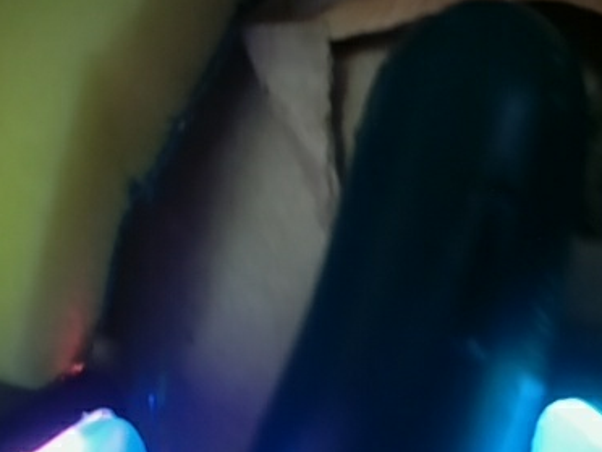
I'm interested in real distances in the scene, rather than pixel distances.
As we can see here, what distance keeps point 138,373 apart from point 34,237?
0.107 ft

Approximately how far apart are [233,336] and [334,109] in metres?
0.033

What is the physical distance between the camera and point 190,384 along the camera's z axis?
7.1cm

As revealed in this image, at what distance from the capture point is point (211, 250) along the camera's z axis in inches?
2.83

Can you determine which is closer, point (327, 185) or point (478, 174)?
point (478, 174)

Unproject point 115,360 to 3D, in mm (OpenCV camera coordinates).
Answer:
(-25, 18, 72)

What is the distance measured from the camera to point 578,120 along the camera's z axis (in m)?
0.049

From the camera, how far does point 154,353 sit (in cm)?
7.2

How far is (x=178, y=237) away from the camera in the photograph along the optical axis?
72 mm

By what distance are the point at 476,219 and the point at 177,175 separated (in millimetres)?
42

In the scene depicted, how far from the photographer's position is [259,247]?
0.234 feet

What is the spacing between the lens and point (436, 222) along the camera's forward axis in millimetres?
49

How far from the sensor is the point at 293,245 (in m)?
0.071

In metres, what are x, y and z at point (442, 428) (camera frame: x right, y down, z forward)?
(0.013, 0.019, 0.049)

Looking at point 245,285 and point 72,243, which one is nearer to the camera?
point 72,243

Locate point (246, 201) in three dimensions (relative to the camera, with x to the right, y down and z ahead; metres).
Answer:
(-0.007, -0.003, 0.072)

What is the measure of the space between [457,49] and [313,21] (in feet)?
0.077

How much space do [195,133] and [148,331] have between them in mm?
27

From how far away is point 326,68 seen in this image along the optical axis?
67mm
